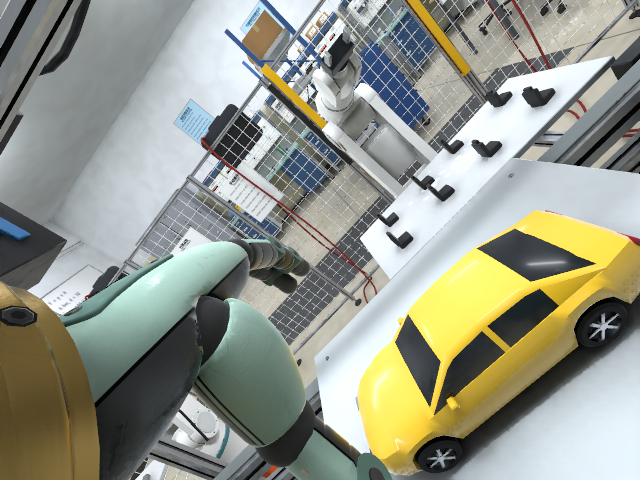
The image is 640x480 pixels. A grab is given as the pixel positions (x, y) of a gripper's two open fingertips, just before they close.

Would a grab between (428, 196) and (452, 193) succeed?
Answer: Yes

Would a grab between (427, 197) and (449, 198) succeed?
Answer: Yes

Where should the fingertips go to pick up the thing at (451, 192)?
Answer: [[429, 206], [457, 178]]

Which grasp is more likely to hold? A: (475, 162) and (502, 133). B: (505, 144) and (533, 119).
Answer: A

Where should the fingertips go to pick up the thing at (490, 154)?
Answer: [[469, 161], [508, 135]]

